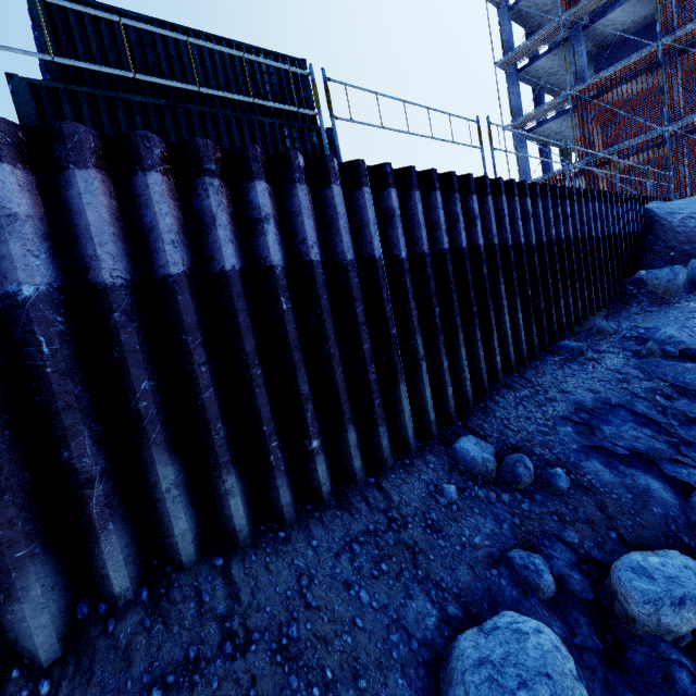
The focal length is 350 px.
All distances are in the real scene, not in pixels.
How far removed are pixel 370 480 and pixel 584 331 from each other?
6954mm

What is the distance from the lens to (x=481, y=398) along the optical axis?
6.01m

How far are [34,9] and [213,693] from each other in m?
10.9

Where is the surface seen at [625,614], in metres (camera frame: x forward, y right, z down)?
(3.42, 2.73, 2.62)

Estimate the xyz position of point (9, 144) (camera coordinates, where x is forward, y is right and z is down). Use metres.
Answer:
(2.52, -2.45, -1.48)

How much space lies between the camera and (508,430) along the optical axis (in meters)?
5.44

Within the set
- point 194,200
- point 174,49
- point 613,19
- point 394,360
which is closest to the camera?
point 194,200

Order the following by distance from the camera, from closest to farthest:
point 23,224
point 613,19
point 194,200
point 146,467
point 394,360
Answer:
point 23,224 → point 146,467 → point 194,200 → point 394,360 → point 613,19

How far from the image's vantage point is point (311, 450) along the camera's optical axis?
3.94 meters

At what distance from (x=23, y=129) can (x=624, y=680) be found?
6853 millimetres

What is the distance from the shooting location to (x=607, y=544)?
4.07 meters

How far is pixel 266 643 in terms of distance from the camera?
2.90m

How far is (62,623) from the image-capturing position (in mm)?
2627

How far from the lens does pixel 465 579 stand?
3.64 m

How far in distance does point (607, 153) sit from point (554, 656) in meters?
25.1

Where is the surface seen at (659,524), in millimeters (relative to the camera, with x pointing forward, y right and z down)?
(4184, 3746, 2124)

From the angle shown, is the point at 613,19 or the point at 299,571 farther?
the point at 613,19

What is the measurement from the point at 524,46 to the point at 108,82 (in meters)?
25.0

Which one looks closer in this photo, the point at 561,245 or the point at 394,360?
the point at 394,360

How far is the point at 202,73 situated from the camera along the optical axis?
8.29 meters

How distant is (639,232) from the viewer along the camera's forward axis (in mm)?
12000

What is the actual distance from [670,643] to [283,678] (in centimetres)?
357

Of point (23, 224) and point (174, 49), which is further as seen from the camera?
point (174, 49)
